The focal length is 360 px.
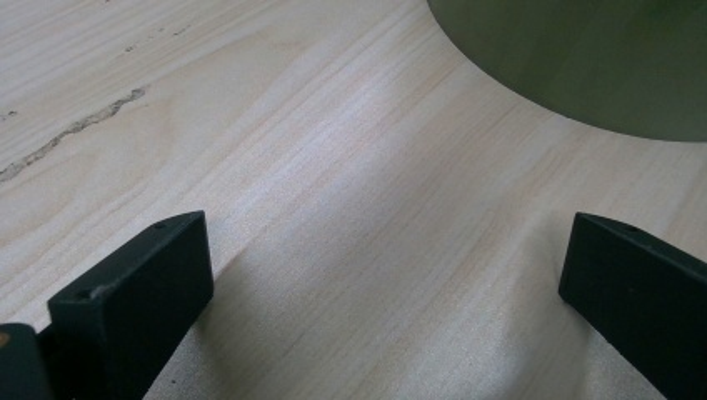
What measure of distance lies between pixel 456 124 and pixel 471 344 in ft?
0.230

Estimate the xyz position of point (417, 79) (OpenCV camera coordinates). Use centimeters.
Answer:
(2.3, -4.4, 13.2)

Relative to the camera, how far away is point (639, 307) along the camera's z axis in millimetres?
68

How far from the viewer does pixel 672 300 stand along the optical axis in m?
0.063

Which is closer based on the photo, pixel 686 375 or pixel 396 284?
pixel 686 375

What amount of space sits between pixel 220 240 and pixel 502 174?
88 mm

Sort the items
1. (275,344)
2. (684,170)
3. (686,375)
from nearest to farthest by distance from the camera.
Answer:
(686,375) → (275,344) → (684,170)

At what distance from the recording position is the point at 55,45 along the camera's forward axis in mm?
139

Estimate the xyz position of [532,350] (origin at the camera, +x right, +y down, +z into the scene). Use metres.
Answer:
(0.045, 0.038, 0.091)

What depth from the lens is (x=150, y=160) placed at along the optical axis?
11.6cm

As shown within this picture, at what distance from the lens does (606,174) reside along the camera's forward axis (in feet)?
0.375

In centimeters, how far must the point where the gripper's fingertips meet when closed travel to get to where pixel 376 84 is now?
5.2

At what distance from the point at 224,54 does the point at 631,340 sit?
0.489 ft

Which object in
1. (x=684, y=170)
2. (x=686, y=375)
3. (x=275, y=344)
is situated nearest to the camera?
(x=686, y=375)

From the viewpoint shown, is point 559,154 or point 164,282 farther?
point 559,154

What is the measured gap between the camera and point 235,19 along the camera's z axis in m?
0.147

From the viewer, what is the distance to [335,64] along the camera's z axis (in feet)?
0.444

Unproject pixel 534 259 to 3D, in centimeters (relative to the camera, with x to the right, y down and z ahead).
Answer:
(5.1, 1.7, 10.2)

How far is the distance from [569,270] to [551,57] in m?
0.067

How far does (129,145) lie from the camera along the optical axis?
0.389ft

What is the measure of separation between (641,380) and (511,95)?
92 millimetres

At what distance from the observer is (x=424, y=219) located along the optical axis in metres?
0.107

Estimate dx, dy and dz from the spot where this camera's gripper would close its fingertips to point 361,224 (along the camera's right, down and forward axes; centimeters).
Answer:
(-0.7, 0.0, -0.7)

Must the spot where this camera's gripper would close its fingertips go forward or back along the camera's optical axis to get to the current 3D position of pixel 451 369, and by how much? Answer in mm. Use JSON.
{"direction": "back", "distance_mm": 24}

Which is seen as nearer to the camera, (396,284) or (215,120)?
(396,284)

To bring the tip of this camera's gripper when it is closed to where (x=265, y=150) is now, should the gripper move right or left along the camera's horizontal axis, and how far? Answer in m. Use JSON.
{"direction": "left", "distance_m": 0.038}

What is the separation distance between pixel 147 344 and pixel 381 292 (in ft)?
0.183
